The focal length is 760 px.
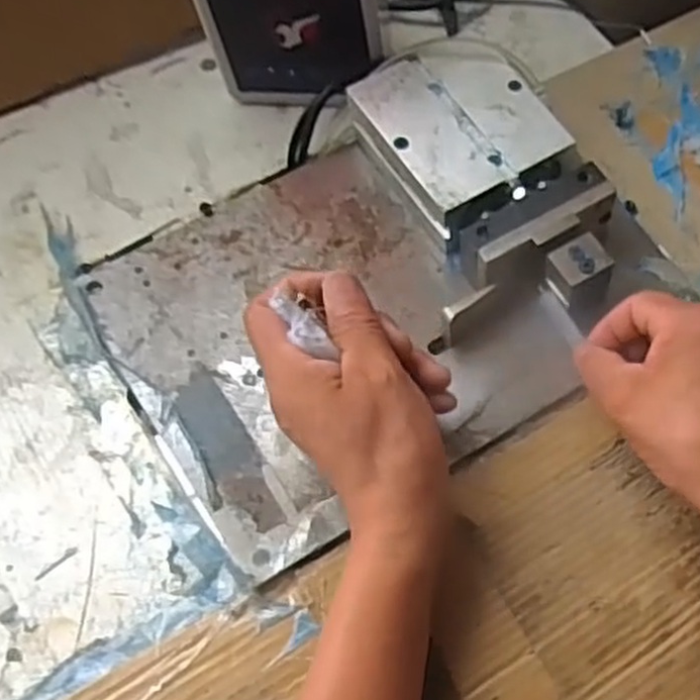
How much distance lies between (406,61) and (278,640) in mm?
362

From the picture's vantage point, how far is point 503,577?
1.282ft

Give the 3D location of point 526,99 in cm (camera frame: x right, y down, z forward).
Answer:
(11.4, -14.9, 49.7)

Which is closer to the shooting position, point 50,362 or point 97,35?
point 50,362

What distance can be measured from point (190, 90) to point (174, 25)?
0.053 metres

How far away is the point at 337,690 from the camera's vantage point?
1.039ft

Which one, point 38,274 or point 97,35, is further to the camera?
point 97,35

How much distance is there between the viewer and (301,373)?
36.2cm

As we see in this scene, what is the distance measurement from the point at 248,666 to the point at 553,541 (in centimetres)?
17.4

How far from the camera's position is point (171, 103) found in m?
0.601

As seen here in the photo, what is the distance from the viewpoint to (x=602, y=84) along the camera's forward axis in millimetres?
559

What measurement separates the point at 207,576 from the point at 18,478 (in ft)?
0.413

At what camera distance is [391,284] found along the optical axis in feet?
1.615

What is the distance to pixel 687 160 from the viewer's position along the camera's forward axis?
51.1 centimetres

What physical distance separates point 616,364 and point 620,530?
9.4 centimetres

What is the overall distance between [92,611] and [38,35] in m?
0.389

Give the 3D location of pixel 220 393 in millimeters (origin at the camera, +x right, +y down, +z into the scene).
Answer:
(-69, 30, 466)

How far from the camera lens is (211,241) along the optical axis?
523 mm

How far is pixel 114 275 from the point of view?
1.706ft

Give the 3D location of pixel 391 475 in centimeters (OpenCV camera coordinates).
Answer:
(2.0, 5.9, 34.8)
